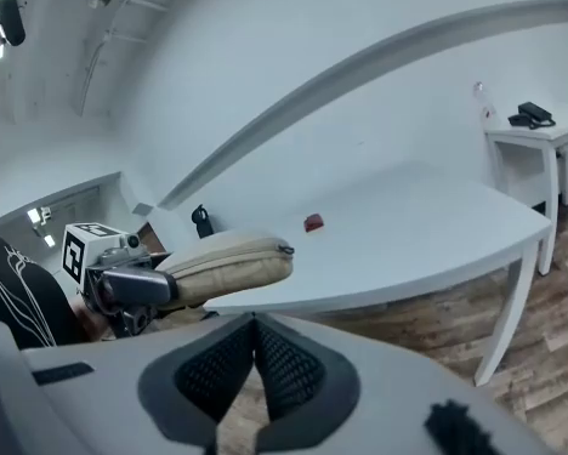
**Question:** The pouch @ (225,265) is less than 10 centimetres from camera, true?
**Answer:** no

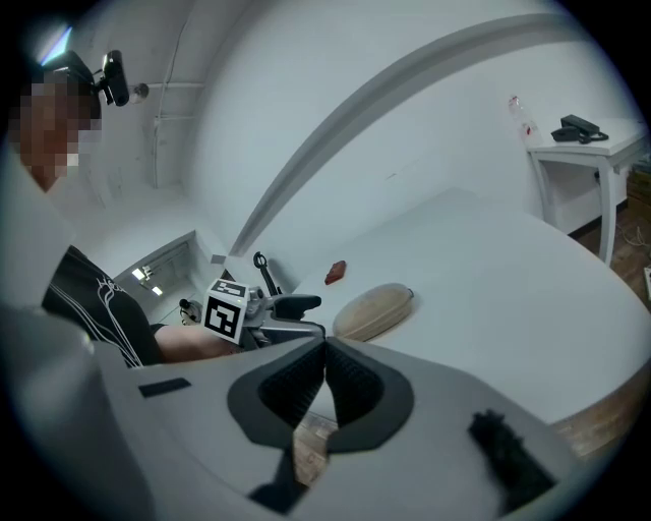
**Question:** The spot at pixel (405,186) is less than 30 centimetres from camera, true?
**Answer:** no

